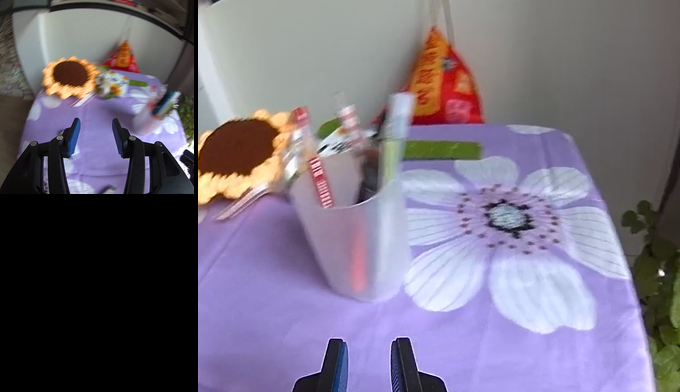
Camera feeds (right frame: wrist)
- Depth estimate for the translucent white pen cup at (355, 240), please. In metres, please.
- Its depth is about 0.208 metres.
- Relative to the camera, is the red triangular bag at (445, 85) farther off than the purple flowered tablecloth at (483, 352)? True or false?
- true
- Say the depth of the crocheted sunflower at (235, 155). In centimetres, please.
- Depth: 36.9 centimetres.
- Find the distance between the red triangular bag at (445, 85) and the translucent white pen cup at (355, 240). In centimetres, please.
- Estimated: 38.9 centimetres.
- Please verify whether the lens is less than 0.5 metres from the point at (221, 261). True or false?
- true
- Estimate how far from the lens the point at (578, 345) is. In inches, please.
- It's roughly 8.1 inches from the lens.
